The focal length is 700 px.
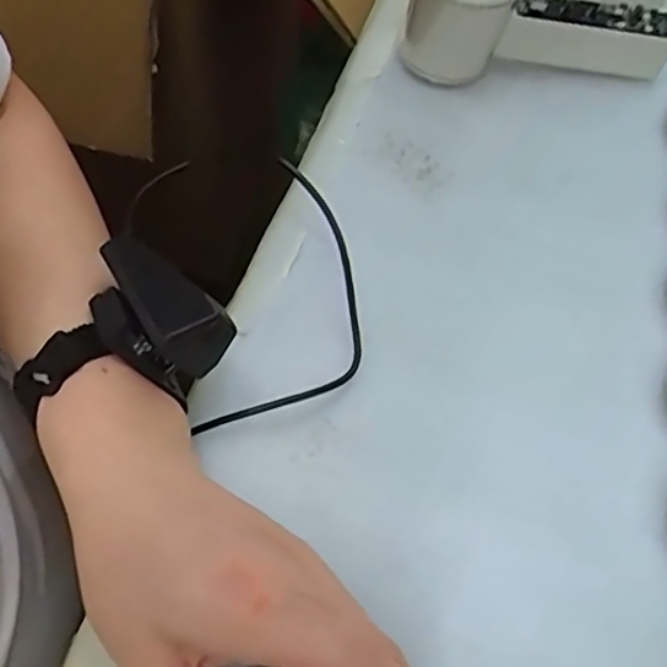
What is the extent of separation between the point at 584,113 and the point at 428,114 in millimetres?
87

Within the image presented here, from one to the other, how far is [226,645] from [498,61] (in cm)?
36.6

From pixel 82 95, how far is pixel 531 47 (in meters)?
0.28

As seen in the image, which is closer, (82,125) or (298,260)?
(298,260)

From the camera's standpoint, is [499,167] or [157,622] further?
[499,167]

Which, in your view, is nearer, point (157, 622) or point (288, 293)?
point (157, 622)

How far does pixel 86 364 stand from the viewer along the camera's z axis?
269 millimetres

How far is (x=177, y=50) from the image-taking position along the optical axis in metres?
0.51

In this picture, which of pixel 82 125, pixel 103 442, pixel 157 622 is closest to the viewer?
pixel 157 622

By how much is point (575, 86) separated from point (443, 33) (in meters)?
0.08

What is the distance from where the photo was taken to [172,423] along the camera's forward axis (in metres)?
0.28

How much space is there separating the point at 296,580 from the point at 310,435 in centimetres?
9.9

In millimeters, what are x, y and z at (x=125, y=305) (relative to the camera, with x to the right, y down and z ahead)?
(-83, -11, 274)

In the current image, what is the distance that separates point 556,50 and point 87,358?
1.044 ft

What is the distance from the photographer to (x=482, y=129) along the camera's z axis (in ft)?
1.33

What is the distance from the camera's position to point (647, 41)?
16.76 inches

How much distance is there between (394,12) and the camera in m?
0.48

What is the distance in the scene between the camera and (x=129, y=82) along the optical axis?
1.441 ft

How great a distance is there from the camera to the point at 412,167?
1.337 ft

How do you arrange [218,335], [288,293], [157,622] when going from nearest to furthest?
[157,622]
[218,335]
[288,293]

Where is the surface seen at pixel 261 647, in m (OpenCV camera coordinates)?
(-0.022, 0.096, 0.207)

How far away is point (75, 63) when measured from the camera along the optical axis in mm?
443

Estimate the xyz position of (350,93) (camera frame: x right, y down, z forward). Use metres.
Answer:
(0.008, -0.144, 0.438)
